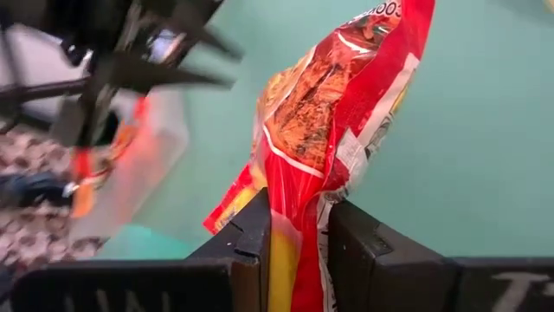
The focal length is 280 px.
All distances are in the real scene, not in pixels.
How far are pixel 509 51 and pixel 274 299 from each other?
175 millimetres

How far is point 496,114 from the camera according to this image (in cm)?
14.6

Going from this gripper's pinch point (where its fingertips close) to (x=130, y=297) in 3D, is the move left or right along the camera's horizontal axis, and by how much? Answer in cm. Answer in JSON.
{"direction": "left", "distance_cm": 2.9}

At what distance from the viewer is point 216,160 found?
1.084 ft

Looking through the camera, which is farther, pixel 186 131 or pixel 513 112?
pixel 186 131

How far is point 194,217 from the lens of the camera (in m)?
0.32

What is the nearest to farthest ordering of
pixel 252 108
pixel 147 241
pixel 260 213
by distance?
pixel 260 213, pixel 147 241, pixel 252 108

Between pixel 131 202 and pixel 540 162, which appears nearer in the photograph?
pixel 540 162

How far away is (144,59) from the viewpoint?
0.607 ft

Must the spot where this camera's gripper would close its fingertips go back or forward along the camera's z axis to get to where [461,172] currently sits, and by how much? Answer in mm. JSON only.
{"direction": "forward", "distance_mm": 39}

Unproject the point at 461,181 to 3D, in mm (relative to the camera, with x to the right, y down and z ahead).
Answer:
(96, 13, 147)

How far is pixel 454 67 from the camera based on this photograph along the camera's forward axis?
0.17 metres

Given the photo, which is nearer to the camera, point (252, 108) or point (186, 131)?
point (252, 108)

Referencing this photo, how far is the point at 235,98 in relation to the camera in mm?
351

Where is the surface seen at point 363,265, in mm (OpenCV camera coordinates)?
(20, 25, 66)

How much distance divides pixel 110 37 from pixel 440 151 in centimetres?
21.8

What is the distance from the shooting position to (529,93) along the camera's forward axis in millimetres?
139

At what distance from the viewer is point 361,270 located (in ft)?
0.22

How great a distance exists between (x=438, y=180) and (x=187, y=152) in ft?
1.05

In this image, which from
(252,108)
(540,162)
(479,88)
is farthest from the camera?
(252,108)

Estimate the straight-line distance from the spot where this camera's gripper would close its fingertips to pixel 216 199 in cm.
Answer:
20.8

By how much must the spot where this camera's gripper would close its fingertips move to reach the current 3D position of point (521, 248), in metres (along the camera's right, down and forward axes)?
(0.096, 0.021, 0.013)

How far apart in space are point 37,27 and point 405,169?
0.794ft

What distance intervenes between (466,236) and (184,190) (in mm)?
307

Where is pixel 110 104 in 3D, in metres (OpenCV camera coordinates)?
(-0.118, -0.037, 0.198)

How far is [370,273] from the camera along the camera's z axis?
63 millimetres

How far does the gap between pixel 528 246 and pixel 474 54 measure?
0.357 feet
